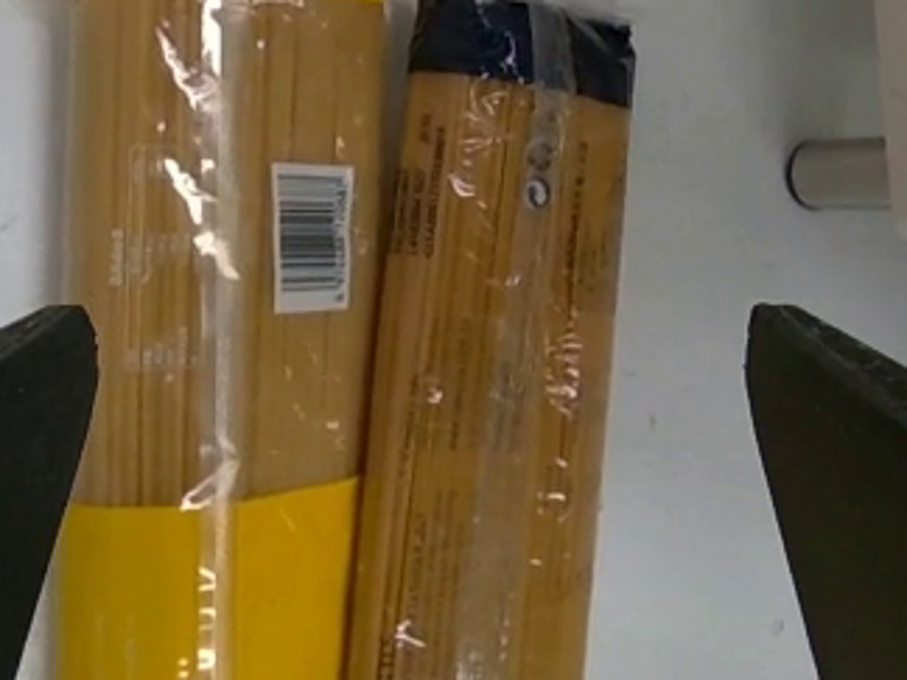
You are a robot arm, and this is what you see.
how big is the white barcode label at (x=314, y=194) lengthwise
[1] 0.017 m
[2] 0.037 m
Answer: 2
